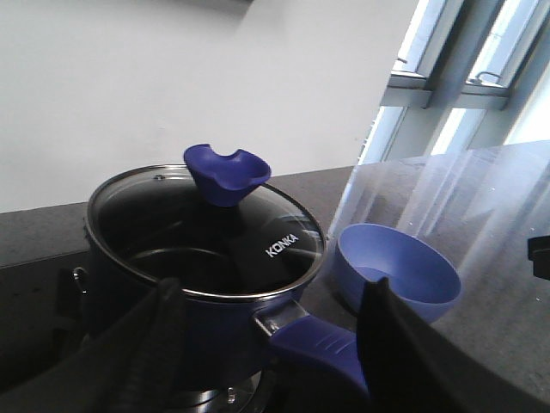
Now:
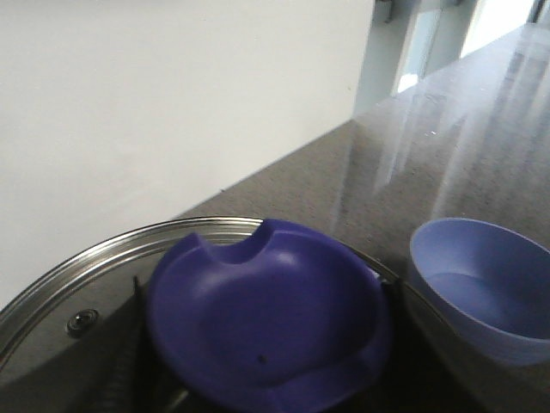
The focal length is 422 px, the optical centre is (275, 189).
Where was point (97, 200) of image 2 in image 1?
[132, 153]
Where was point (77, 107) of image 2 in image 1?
[136, 82]
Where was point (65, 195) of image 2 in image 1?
[112, 141]
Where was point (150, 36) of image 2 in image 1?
[197, 50]
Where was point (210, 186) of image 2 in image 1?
hidden
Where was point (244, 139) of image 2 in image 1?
[253, 147]
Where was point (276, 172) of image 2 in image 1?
[274, 180]
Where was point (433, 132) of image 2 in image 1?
[421, 187]
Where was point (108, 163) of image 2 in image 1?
[146, 129]
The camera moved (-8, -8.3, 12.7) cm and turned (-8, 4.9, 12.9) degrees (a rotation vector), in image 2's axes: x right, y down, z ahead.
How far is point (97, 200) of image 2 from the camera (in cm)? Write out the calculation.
Match in image 1: (132, 153)
Lens distortion: small
With the camera's turn undone = (132, 153) rotated by (8, -4.9, -12.9) degrees = (76, 130)
Disparity in y = 130 − 200 = -70 px
Pixels from centre = 130 − 189 = -59 px
Depth = (focal length × move down − pixels from centre × move ahead) ÷ disparity = (422 × (-8.3) − (-59) × 12.7) ÷ (-70) = (-3502.6 − (-749.3)) ÷ (-70) = -2753.3 ÷ (-70) = 39.3 cm
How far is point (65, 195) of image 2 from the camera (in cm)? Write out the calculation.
Match in image 1: (112, 141)
Lens distortion: small
With the camera's turn undone = (112, 141) rotated by (8, -4.9, -12.9) degrees = (51, 122)
Disparity in y = 122 − 195 = -73 px
Pixels from centre = 122 − 189 = -67 px
Depth = (focal length × move down − pixels from centre × move ahead) ÷ disparity = (422 × (-8.3) − (-67) × 12.7) ÷ (-73) = (-3502.6 − (-850.9)) ÷ (-73) = -2651.7 ÷ (-73) = 36.3 cm
